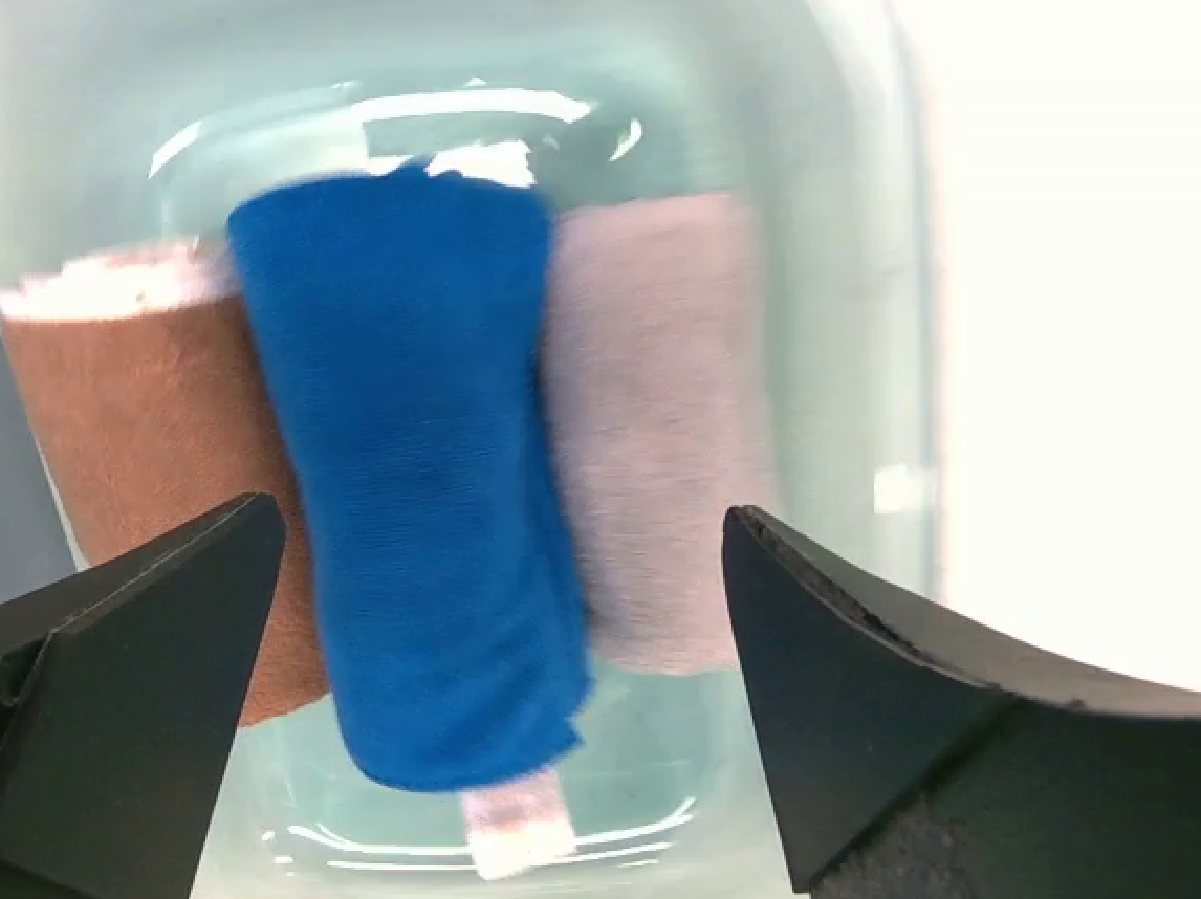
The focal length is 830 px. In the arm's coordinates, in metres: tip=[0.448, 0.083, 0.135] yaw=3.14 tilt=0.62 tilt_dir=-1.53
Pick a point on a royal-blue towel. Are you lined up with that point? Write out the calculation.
Royal-blue towel: pixel (416, 468)
Where the gripper would land if it went straight down: (518, 424)
Offset right in the image ≈ -0.024 m
Offset up in the image ≈ -0.008 m
Image right, in the arm's axes = (cos(yaw), sin(yaw)) = (cos(3.14), sin(3.14)) = (-1.000, 0.002)
Image up, in the arm's axes = (-sin(yaw), cos(yaw)) = (-0.002, -1.000)
Move = offset right × image right + offset up × image up = -0.024 × (-1.000, 0.002) + (-0.008) × (-0.002, -1.000) = (0.024, 0.008) m
New position = tip + move = (0.448, 0.083) + (0.024, 0.008) = (0.472, 0.091) m
Distance to move = √(0.024² + 0.008²) = 0.025 m
Lined up (within 0.02 m)? 0.025 ≥ 0.02, so no
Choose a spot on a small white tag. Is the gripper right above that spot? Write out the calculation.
Small white tag: pixel (514, 828)
Where the gripper would land if it went straight down: (518, 424)
Offset right in the image ≈ 0.001 m
Offset up in the image ≈ -0.103 m
Image right, in the arm's axes = (cos(yaw), sin(yaw)) = (cos(3.14), sin(3.14)) = (-1.000, 0.002)
Image up, in the arm's axes = (-sin(yaw), cos(yaw)) = (-0.002, -1.000)
Move = offset right × image right + offset up × image up = 0.001 × (-1.000, 0.002) + (-0.103) × (-0.002, -1.000) = (-0.001, 0.103) m
New position = tip + move = (0.448, 0.083) + (-0.001, 0.103) = (0.447, 0.186) m
Distance to move = √((-0.001)² + 0.103²) = 0.103 m
Lined up (within 0.02 m)? 0.103 ≥ 0.02, so no
